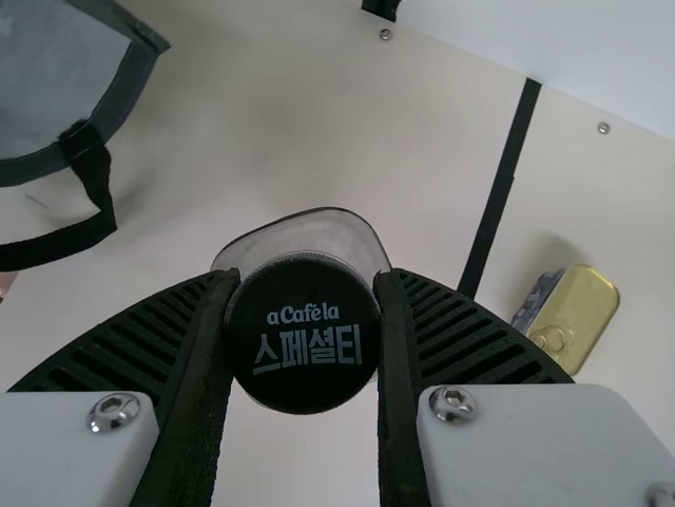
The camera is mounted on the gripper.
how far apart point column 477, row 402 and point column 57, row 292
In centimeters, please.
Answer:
Approximately 41.2 cm.
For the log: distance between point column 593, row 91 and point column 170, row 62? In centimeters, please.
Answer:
Approximately 44.0 cm.
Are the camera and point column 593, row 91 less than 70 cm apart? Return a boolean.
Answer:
True
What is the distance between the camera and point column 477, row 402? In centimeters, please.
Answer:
Approximately 6.4 cm.
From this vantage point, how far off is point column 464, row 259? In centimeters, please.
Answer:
Approximately 41.0 cm.
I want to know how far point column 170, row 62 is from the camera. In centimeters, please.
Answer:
Approximately 41.5 cm.
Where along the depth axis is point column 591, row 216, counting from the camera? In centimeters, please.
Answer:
Approximately 43.0 cm.
